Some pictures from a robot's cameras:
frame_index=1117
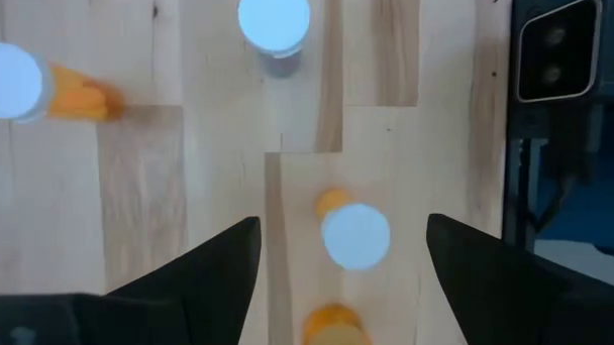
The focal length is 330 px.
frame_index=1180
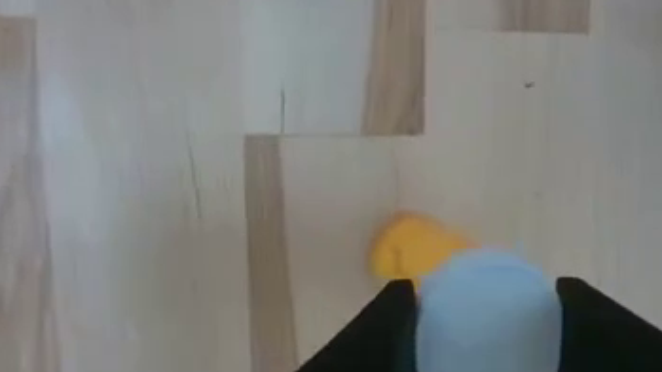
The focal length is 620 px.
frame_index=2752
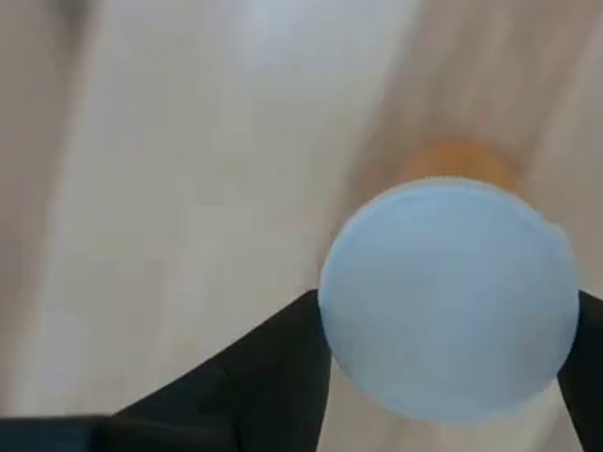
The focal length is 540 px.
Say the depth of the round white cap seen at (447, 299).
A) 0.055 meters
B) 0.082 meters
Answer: B) 0.082 meters
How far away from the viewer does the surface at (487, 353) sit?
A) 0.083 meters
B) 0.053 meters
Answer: A) 0.083 meters
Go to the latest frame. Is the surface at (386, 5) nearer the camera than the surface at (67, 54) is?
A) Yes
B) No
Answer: A) Yes
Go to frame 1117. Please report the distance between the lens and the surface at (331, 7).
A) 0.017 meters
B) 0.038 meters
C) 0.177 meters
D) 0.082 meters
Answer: C) 0.177 meters
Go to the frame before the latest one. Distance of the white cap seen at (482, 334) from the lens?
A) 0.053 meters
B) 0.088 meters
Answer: B) 0.088 meters
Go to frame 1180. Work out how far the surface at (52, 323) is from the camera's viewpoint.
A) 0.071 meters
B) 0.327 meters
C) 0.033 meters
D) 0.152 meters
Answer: D) 0.152 meters
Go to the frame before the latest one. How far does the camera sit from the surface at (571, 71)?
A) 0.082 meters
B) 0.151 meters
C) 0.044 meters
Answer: B) 0.151 meters
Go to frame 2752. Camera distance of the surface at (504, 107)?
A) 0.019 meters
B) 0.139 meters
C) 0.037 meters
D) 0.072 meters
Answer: B) 0.139 meters
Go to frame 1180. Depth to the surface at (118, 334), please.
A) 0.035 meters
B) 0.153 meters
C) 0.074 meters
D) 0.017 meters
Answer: B) 0.153 meters
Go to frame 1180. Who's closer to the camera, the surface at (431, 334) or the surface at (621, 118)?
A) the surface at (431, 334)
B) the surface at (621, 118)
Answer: A) the surface at (431, 334)
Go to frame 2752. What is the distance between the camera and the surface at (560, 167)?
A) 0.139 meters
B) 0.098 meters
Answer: A) 0.139 meters
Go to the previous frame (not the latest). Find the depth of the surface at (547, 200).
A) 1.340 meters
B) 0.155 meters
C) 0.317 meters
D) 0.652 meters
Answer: B) 0.155 meters
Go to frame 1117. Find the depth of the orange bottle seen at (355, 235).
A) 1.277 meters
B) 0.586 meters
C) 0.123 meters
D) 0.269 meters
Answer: C) 0.123 meters
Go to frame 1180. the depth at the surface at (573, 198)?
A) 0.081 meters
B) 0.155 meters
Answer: B) 0.155 meters
